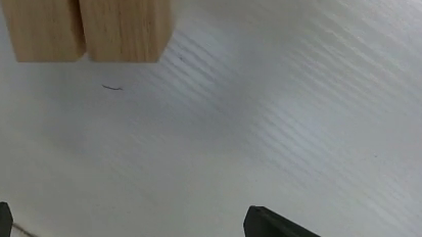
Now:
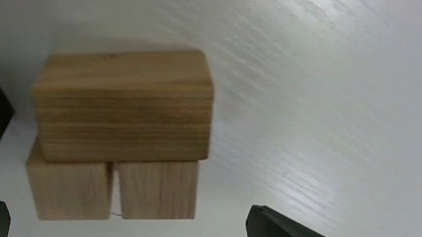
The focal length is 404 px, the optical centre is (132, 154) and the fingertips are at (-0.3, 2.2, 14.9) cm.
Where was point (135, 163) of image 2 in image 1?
out of view
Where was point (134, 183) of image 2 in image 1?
[94, 14]
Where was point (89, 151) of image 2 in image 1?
out of view
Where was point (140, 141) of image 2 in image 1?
out of view
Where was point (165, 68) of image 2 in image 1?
out of view
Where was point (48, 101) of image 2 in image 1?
out of view
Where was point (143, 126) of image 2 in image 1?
out of view
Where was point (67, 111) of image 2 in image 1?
out of view
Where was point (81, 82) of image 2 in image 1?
out of view
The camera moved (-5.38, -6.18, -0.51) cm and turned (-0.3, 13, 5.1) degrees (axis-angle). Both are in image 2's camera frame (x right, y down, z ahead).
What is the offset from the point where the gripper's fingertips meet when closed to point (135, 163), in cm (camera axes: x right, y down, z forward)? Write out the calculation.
Same point in image 1: out of view, so can't triangulate
Depth by eye ≈ 14.5 cm
Right of the camera = (x - centre x) × depth / focal length = (135 - 132) × 14.5 / 404 = 0.1 cm
Down from the camera = (y - centre y) × depth / focal length = (163 - 154) × 14.5 / 404 = 0.3 cm
Offset = (right, down, depth) - fingertips = (0.1, 0.3, 14.5) - (-0.3, 2.2, 14.9) = (0.4, -1.9, -0.4) cm
Between the fingers? maybe
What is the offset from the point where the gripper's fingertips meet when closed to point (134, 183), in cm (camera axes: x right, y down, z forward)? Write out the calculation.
Same point in image 1: (94, 14)
Lens distortion: small
Corrected for the turn = (94, 14) rotated by (0.3, -13, -5.1) degrees = (-16, 13)
Parallax in y = 13 - 183 = -170 px
Pixels from centre = 13 - 154 = -141 px
Depth = (focal length × move down - pixels from centre × move ahead) / parallax = (404 × (-6.18) - (-141) × (-0.51)) / (-170) = (-2496.72 - 71.91) / (-170) = -2568.63 / (-170) = 15.1 cm
Right of the camera = (x - centre x) × depth / focal length = (134 - 132) × 15.1 / 404 = 0.1 cm
Down from the camera = (y - centre y) × depth / focal length = (183 - 154) × 15.1 / 404 = 1.1 cm
Offset = (right, down, depth) - fingertips = (0.1, 1.1, 15.1) - (-0.3, 2.2, 14.9) = (0.4, -1.1, 0.2) cm
Between the fingers? maybe
